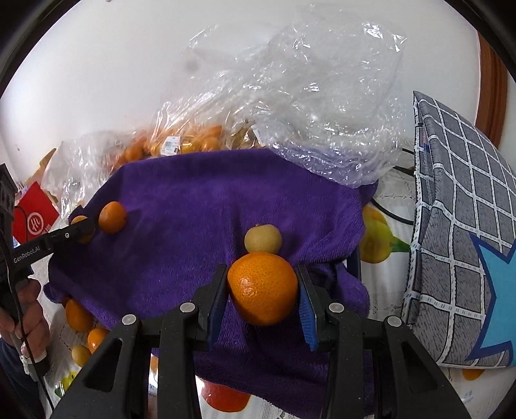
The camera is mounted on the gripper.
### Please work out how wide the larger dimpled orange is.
~3 cm.

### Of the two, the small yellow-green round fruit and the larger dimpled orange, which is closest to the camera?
The larger dimpled orange.

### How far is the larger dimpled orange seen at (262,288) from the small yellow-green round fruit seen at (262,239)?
~5 cm.

